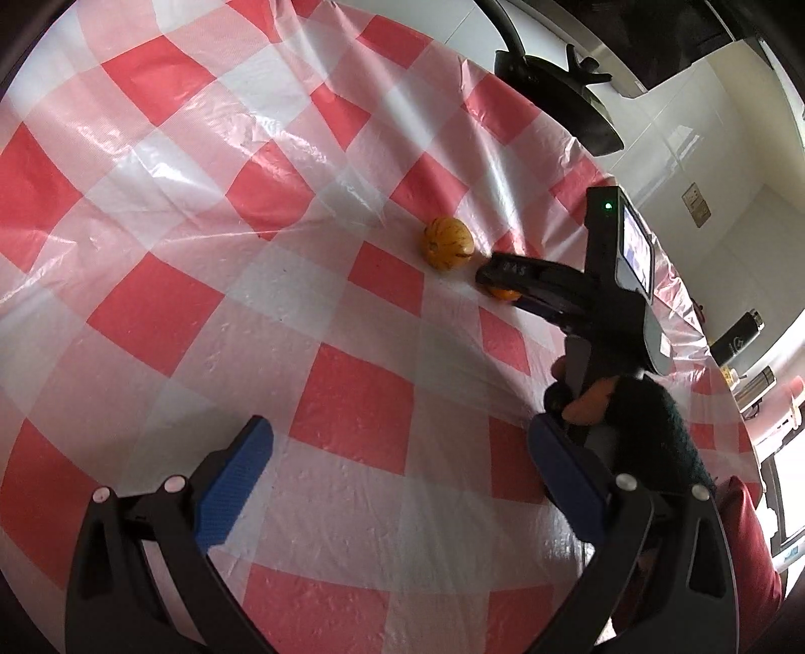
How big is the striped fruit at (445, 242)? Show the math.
Actual span ≈ 4.4 cm
Opposite edges: (433, 220), (459, 266)
Span in the image = sqrt((459 - 433)^2 + (266 - 220)^2) = 53 px
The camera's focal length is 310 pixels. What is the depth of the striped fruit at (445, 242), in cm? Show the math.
Depth = focal length * actual span / span in the image = 310 * 4.4 / 53 = 25.7 cm
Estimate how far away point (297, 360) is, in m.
0.143
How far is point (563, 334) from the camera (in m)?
0.343
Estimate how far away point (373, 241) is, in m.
0.242
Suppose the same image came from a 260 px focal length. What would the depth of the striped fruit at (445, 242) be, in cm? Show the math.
Depth = focal length * actual span / span in the image = 260 * 4.4 / 53 = 21.6 cm
